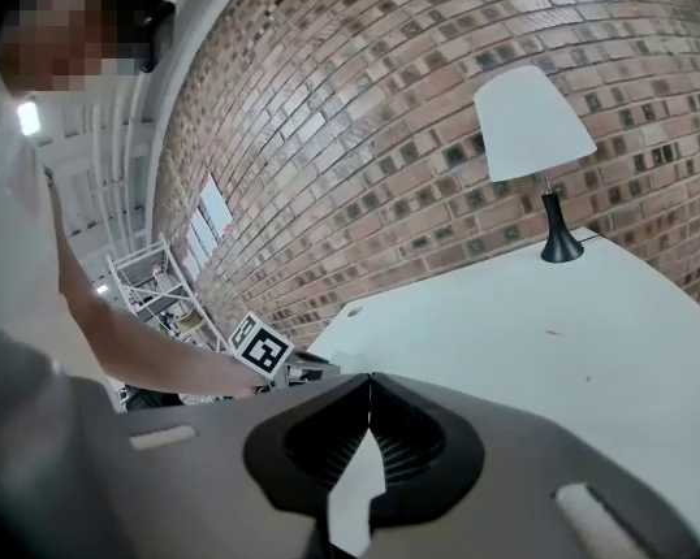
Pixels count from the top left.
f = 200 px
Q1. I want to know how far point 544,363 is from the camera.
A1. 16.0 cm

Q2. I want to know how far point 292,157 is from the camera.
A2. 61.5 cm

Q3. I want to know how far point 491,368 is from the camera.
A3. 20.7 cm

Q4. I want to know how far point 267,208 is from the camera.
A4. 77.7 cm

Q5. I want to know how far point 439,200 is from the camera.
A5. 46.6 cm

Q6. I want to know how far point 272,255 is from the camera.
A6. 89.2 cm

